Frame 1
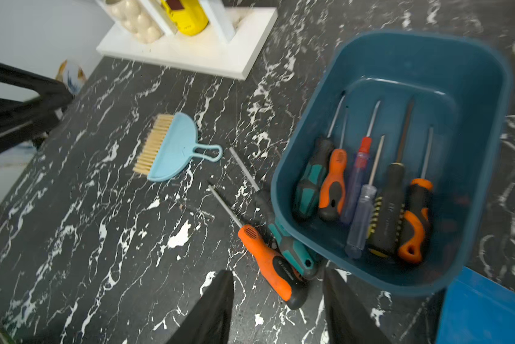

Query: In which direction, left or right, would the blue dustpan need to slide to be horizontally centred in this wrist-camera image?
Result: right
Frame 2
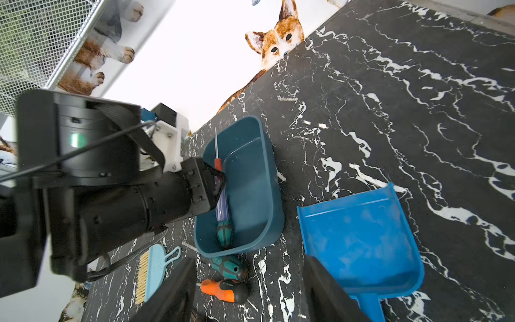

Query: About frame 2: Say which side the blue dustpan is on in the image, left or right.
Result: right
